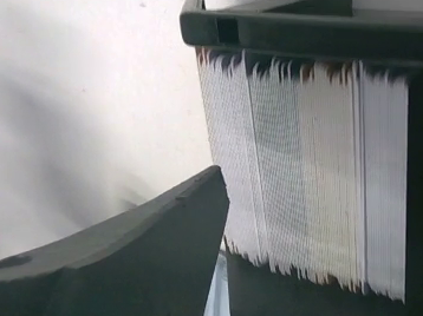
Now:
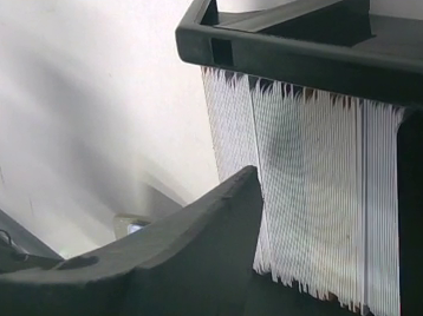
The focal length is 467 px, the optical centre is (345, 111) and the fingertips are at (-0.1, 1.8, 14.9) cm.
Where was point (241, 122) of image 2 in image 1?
[238, 108]
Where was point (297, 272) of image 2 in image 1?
[295, 259]
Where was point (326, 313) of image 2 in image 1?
[326, 296]
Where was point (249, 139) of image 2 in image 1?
[246, 124]
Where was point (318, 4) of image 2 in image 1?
out of view
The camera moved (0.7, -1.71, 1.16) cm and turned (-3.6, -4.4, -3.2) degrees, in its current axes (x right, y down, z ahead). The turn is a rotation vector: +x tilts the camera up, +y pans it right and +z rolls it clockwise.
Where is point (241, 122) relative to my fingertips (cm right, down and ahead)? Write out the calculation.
Match in image 1: (238, 108)
Lens distortion: small
With the camera's turn undone = (238, 108) rotated by (3.6, 4.4, 3.2) degrees = (276, 74)
Shift in y = 74 − 122 = -48 px
Pixels from centre = 74 − 111 = -37 px
Depth = (focal length × move down − pixels from centre × move ahead) / shift = (467 × (-1.71) − (-37) × 1.16) / (-48) = (-798.57 − (-42.92)) / (-48) = -755.65 / (-48) = 15.7 cm
Right of the camera = (x − centre x) × depth / focal length = (241 − 345) × 15.7 / 467 = -3.5 cm
Down from the camera = (y − centre y) × depth / focal length = (122 − 111) × 15.7 / 467 = 0.4 cm
Offset = (right, down, depth) − fingertips = (-3.5, 0.4, 15.7) − (-0.1, 1.8, 14.9) = (-3.4, -1.4, 0.8) cm
Would closing now pinch that exact spot? no
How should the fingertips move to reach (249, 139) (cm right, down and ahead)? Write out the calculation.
Match in image 1: (246, 124)
Lens distortion: small
With the camera's turn undone = (246, 124) rotated by (3.6, 4.4, 3.2) degrees = (283, 90)
Shift in y = 90 − 139 = -49 px
Pixels from centre = 90 − 111 = -21 px
Depth = (focal length × move down − pixels from centre × move ahead) / shift = (467 × (-1.71) − (-21) × 1.16) / (-49) = (-798.57 − (-24.36)) / (-49) = -774.21 / (-49) = 15.8 cm
Right of the camera = (x − centre x) × depth / focal length = (249 − 345) × 15.8 / 467 = -3.2 cm
Down from the camera = (y − centre y) × depth / focal length = (139 − 111) × 15.8 / 467 = 0.9 cm
Offset = (right, down, depth) − fingertips = (-3.2, 0.9, 15.8) − (-0.1, 1.8, 14.9) = (-3.1, -0.9, 0.9) cm
Would closing now pinch that exact spot? maybe
